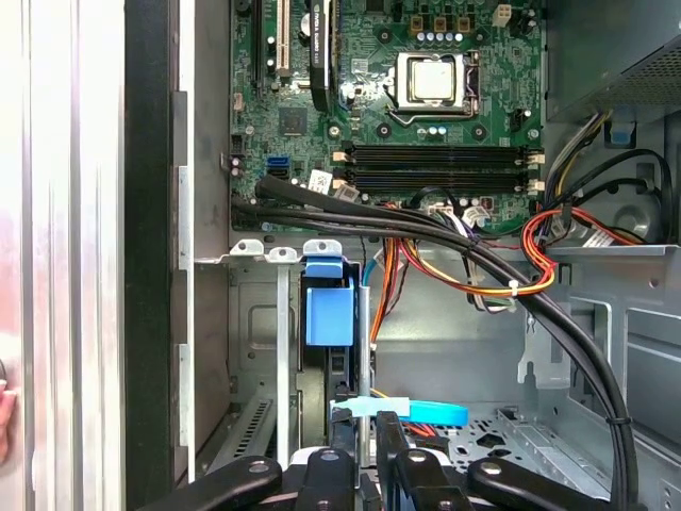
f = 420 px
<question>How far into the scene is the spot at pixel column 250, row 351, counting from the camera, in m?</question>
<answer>Around 0.341 m</answer>
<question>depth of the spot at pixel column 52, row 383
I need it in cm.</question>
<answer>Around 34.6 cm</answer>
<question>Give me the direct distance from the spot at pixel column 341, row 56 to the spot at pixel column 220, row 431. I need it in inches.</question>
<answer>Around 11.4 in</answer>
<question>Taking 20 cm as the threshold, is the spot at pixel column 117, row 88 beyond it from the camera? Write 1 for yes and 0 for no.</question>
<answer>1</answer>
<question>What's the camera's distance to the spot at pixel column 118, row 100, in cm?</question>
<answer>Around 34.4 cm</answer>
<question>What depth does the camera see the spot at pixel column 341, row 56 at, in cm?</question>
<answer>Around 32.8 cm</answer>
